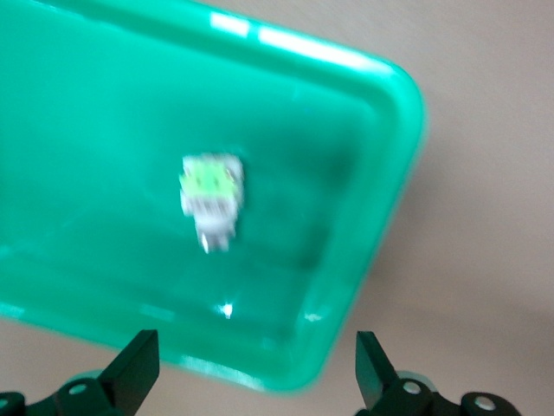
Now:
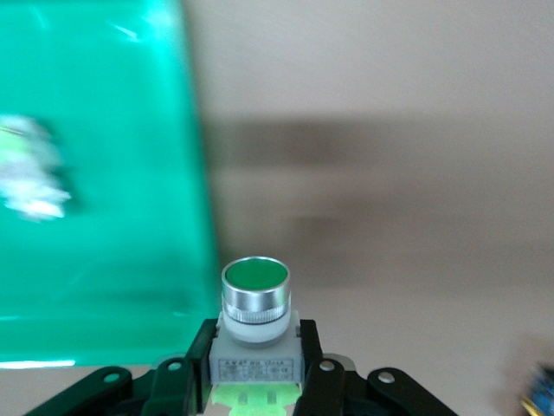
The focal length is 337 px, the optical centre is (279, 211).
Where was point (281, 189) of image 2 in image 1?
[406, 274]
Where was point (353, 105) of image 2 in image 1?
[494, 235]
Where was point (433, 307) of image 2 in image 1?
hidden
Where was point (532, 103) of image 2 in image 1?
out of view
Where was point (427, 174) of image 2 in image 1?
[521, 301]
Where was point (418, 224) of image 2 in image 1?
[495, 333]
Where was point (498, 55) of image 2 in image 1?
out of view
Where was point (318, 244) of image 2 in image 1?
[411, 322]
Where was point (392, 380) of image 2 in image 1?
on the gripper
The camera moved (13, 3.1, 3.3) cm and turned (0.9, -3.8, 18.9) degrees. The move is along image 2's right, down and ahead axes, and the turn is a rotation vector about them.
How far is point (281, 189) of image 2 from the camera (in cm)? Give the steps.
Match in image 1: (406, 274)
Lens distortion: small
Corrected for the turn = (406, 274) rotated by (-0.9, 3.8, -18.9) degrees = (447, 232)
Disparity in x = 447 − 281 = 166 px
Pixels from centre = 447 − 279 = 168 px
Depth = (focal length × move right − pixels from centre × move ahead) ÷ disparity = (337 × 13 − 168 × 3.3) ÷ 166 = (4381 − 554.4) ÷ 166 = 3826.6 ÷ 166 = 23.1 cm
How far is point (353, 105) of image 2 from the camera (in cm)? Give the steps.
Match in image 1: (494, 235)
Lens distortion: small
Corrected for the turn = (494, 235) rotated by (-0.9, 3.8, -18.9) degrees = (523, 163)
Disparity in x = 523 − 353 = 170 px
Pixels from centre = 523 − 279 = 244 px
Depth = (focal length × move right − pixels from centre × move ahead) ÷ disparity = (337 × 13 − 244 × 3.3) ÷ 170 = (4381 − 805.2) ÷ 170 = 3575.8 ÷ 170 = 21.0 cm
